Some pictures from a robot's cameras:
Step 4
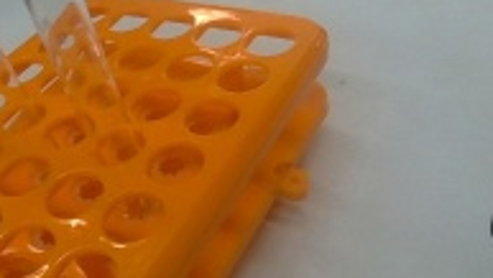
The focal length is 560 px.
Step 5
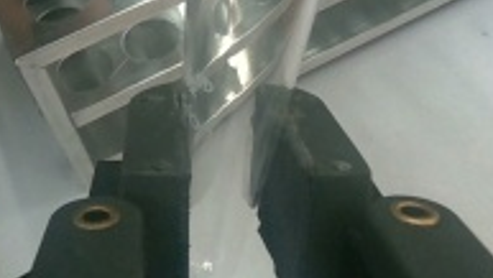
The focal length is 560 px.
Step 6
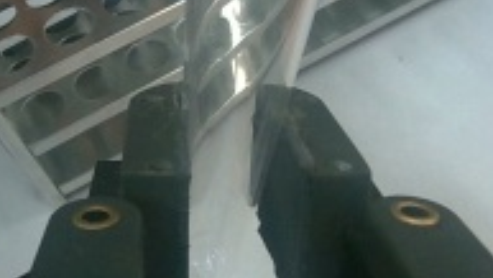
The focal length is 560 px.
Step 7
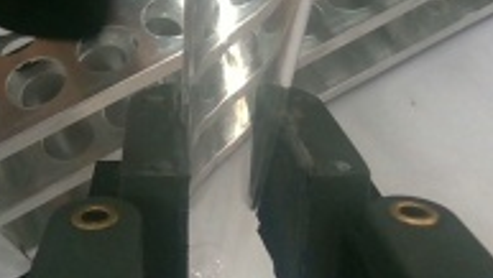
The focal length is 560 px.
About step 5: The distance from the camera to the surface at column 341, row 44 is 217 mm.
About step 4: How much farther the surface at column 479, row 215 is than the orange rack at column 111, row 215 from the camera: 46 mm.
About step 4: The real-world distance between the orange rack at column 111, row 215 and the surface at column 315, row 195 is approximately 89 mm.
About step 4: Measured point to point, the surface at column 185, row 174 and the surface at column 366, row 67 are 136 mm apart.
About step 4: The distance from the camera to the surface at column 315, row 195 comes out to 216 mm.
